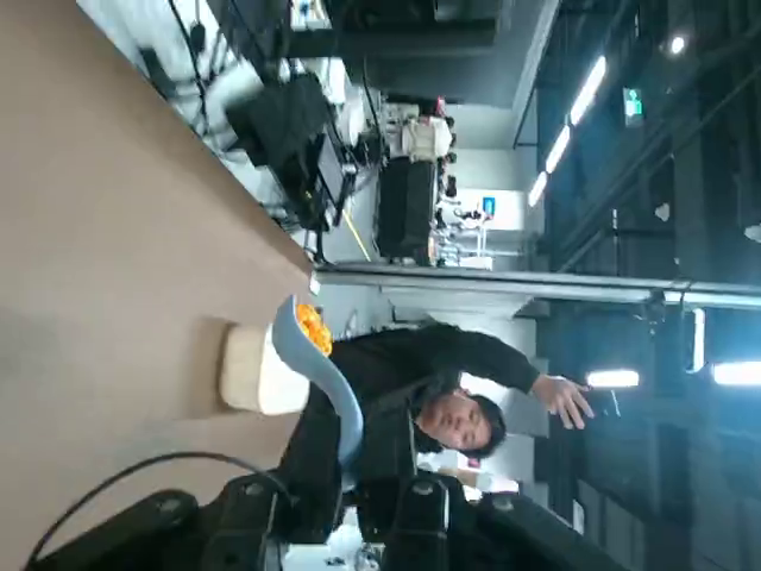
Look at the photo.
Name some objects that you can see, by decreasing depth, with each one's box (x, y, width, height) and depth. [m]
- ceiling light: [528, 171, 20, 36]; 7.053 m
- ceiling light: [545, 125, 26, 49]; 6.860 m
- ceiling light: [570, 56, 36, 70]; 6.330 m
- green exit sign: [623, 88, 20, 39]; 5.509 m
- ceiling light: [669, 36, 18, 20]; 4.669 m
- white container: [220, 326, 90, 89]; 0.563 m

